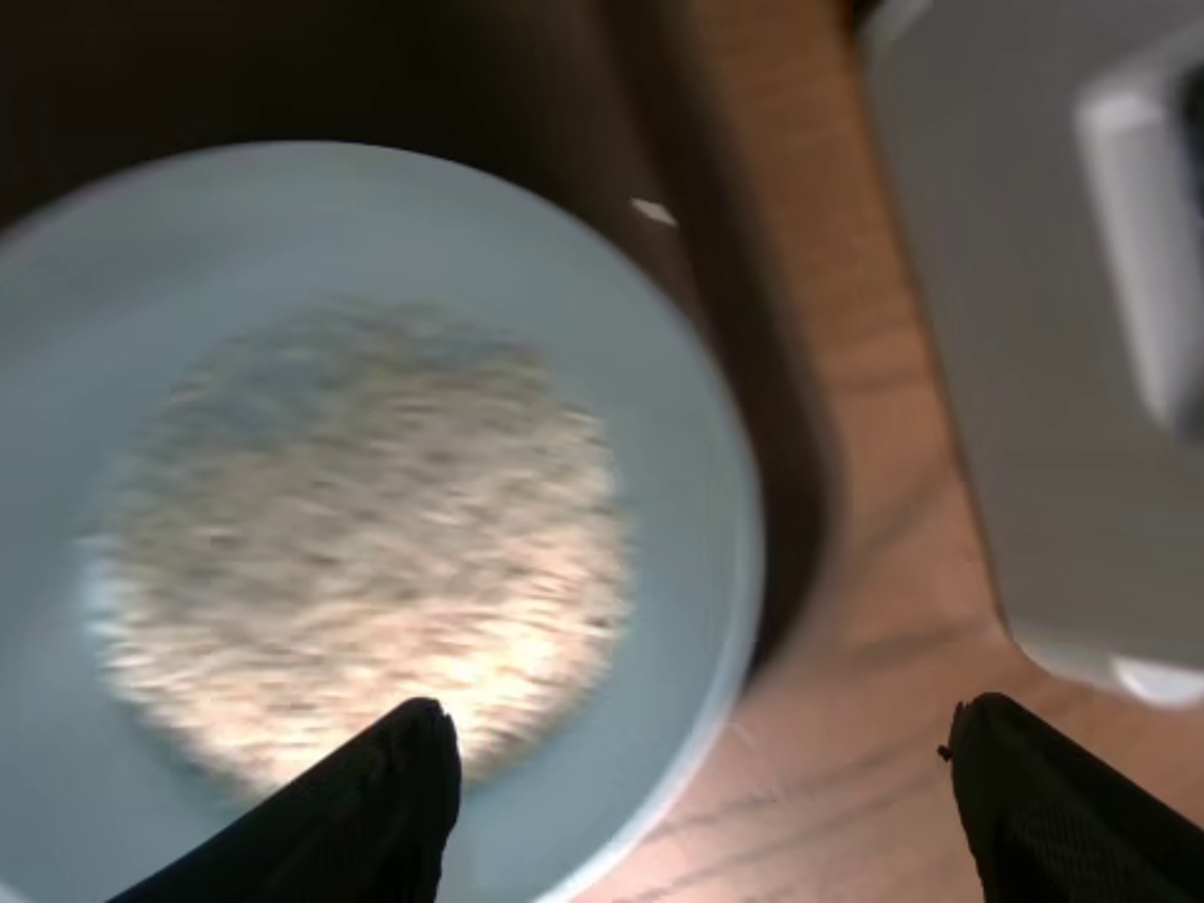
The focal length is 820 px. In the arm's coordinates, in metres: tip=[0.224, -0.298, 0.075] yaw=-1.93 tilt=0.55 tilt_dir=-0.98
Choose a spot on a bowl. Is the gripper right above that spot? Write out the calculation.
Bowl: pixel (48, 803)
Where the gripper would land: (575, 616)
Offset right in the image: about -0.081 m
Offset up in the image: about -0.019 m
Image right, in the arm's axes = (cos(yaw), sin(yaw)) = (cos(-1.93), sin(-1.93)) = (-0.352, -0.936)
Image up, in the arm's axes = (-sin(yaw), cos(yaw)) = (0.936, -0.352)
Move = offset right * image right + offset up * image up = -0.081 * (-0.352, -0.936) + (-0.019) * (0.936, -0.352) = (0.011, 0.083) m
Target = tip + move = (0.224, -0.298) + (0.011, 0.083) = (0.235, -0.215) m
Distance to move = sqrt(0.011^2 + 0.083^2) = 0.084 m
Lined up (within 0.02 m)? 0.084 >= 0.02, so no
